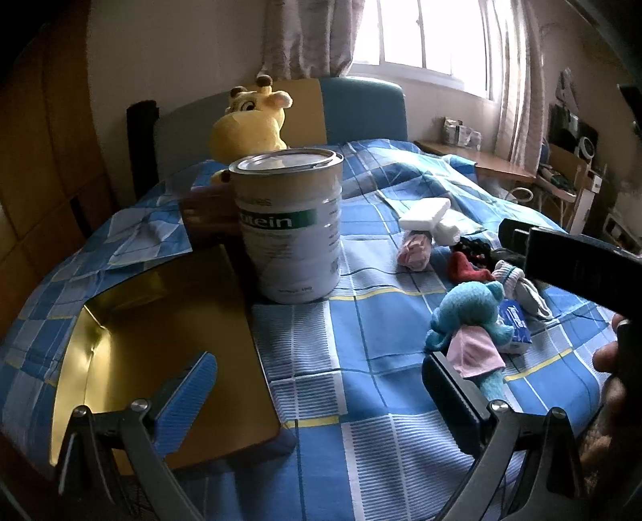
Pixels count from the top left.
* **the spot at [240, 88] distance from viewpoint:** 287 millimeters
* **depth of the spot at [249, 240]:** 271 millimeters
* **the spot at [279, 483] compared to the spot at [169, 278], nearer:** The spot at [279, 483]
